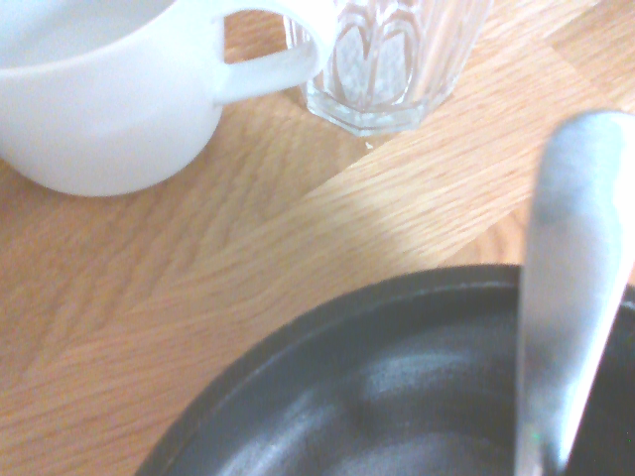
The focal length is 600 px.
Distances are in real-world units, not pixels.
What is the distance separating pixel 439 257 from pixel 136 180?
120mm

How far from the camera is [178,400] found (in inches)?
8.24

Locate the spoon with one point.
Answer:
[568,297]

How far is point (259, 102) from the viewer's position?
0.857 feet

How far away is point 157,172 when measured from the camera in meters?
0.23

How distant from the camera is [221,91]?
0.23 meters

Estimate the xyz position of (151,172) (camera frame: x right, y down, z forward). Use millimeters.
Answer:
(-64, -23, 231)

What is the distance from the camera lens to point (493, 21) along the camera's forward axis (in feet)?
0.92

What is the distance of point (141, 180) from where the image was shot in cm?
23.3

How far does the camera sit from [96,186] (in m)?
0.23

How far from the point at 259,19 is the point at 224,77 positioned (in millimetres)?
78

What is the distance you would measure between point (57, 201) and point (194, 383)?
0.09m

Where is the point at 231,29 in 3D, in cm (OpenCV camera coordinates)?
(-4.1, -9.6, 28.5)

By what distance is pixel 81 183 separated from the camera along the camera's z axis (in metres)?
0.23

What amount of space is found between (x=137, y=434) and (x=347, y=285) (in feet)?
0.29
